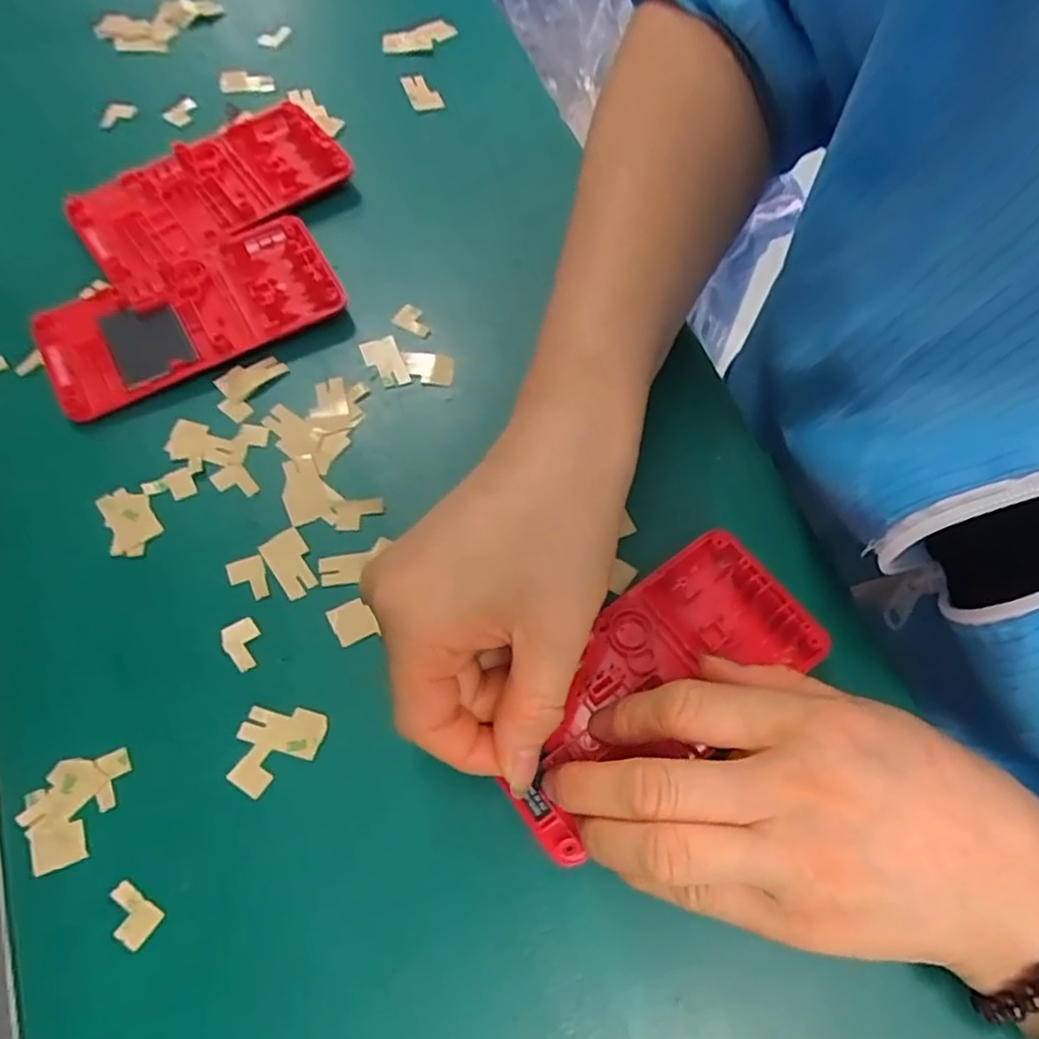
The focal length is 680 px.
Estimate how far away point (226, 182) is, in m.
0.31
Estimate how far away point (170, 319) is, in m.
0.28
